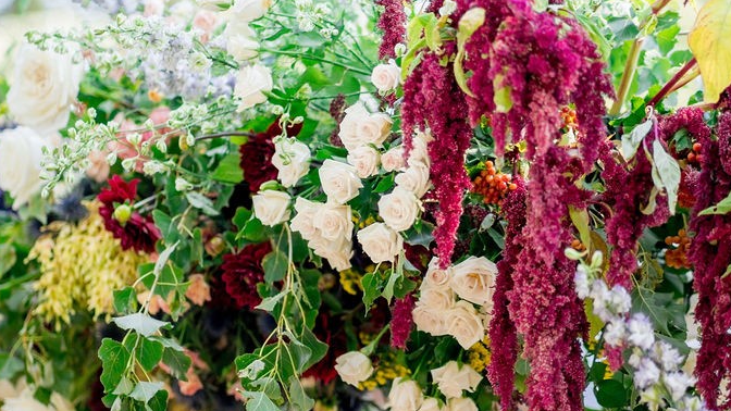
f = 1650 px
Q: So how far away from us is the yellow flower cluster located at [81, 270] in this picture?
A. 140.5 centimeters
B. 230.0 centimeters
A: A
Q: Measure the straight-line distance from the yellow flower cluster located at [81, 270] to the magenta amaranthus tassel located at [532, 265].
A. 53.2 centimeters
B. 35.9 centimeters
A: A
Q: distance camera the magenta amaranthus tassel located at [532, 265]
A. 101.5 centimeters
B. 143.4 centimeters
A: A
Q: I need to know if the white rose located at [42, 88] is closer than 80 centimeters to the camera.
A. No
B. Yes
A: A
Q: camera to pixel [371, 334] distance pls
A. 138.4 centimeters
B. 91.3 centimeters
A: A
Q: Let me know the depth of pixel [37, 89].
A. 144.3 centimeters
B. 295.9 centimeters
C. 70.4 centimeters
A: A
